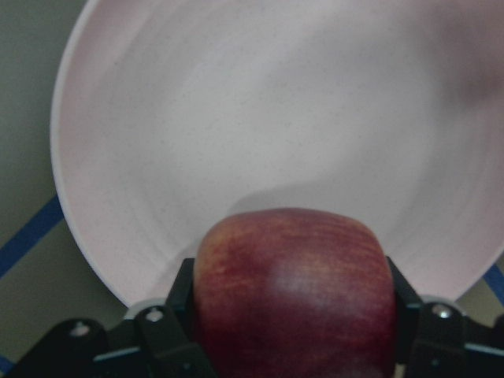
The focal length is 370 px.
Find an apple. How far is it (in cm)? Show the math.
Position in the image: (294, 301)
Edge pixels: (194, 292), (393, 292)
Span in pixels = 393 - 194 = 199 px
Actual span ≈ 6.4 cm
Depth = focal length * actual span / span in pixels = 370 * 6.4 / 199 = 11.9 cm
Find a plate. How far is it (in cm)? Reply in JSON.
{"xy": [200, 112], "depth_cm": 14.6}
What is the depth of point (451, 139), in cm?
16.4
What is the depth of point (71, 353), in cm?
9.0
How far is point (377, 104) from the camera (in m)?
0.153
